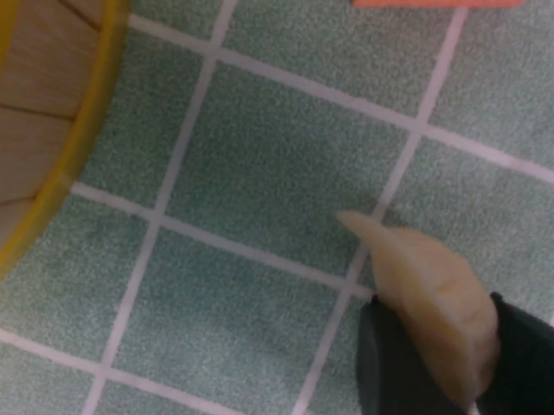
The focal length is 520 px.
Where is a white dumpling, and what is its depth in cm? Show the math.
Pixel: (429, 287)
Opposite edges: (398, 315), (469, 267)
Size in the image = sqrt((469 - 398)**2 + (315 - 267)**2) = 86 px
Real size ~ 1.7 cm
Distance = focal length * real size / size in the image = 520 * 1.7 / 86 = 10.3 cm
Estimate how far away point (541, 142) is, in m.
0.120
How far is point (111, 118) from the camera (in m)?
0.120
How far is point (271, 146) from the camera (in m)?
0.120
